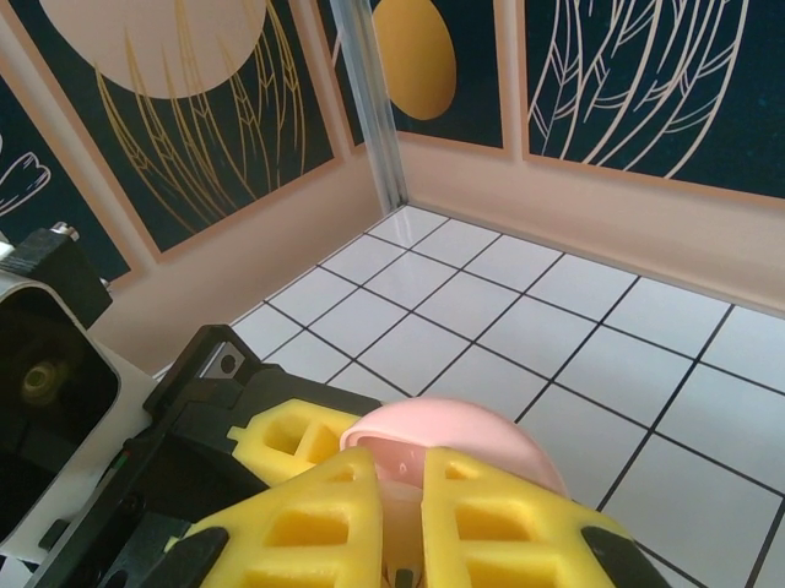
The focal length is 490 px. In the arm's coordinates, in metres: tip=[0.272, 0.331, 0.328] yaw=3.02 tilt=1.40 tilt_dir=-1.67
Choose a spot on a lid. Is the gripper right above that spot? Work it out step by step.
Lid: pixel (472, 429)
Where the gripper would land: below the image
Gap right in the image ≈ 0.014 m
Gap up in the image ≈ 0.006 m
Image right, in the arm's axes = (cos(yaw), sin(yaw)) = (cos(3.02), sin(3.02)) = (-0.993, 0.121)
Image up, in the arm's axes = (-sin(yaw), cos(yaw)) = (-0.121, -0.993)
Move = gap right × image right + gap up × image up = 0.014 × (-0.993, 0.121) + 0.006 × (-0.121, -0.993) = (-0.015, -0.004) m
Target = tip + move = (0.272, 0.331) + (-0.015, -0.004) = (0.257, 0.327) m
Length of the move = √((-0.015)² + (-0.004)²) = 0.016 m
Lined up (within 0.02 m)? 0.016 < 0.02, so yes
